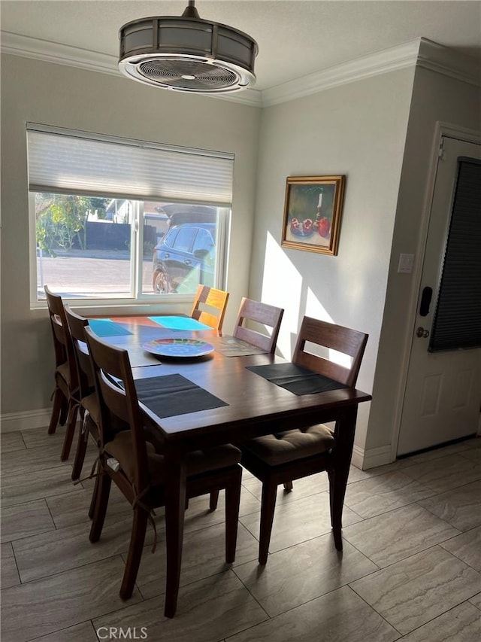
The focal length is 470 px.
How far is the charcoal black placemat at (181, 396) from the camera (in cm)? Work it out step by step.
Edge pixels: (134, 381), (228, 404)
True size ≈ 38.2 cm
Apparent size = sqrt((228 - 134)^2 + (404 - 381)^2) = 97 px
Distance from the camera = focal length * true size / apparent size = 470 * 38.2 / 97 = 185.1 cm
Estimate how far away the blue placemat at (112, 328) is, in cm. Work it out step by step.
Edge pixels: (88, 320), (131, 334)
True size ≈ 27.8 cm
Apparent size = sqrt((131 - 88)^2 + (334 - 320)^2) = 45 px
Distance from the camera = focal length * true size / apparent size = 470 * 27.8 / 45 = 290.4 cm
